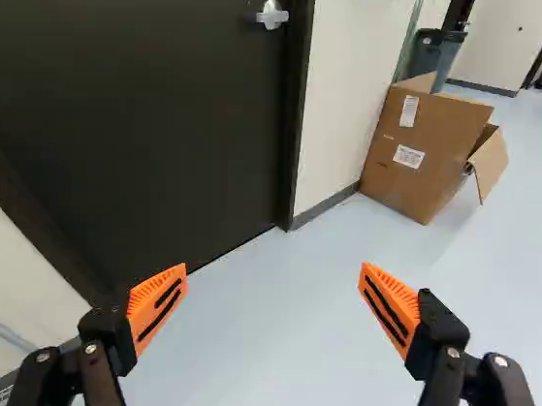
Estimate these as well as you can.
What is the depth value of the point at <100, 280>? Answer in metres. Round it. Answer: 0.74
Which would the camera see as farther away: the closed door at <162, 109> or the point at <415, 176>? Answer: point at <415, 176>
Is it the point at <30, 60> or the point at <310, 168> that's farther from the camera? Answer: point at <310, 168>
Okay, the point at <195, 385> versus the point at <118, 89>: which one's closer to the camera? Answer: point at <118, 89>
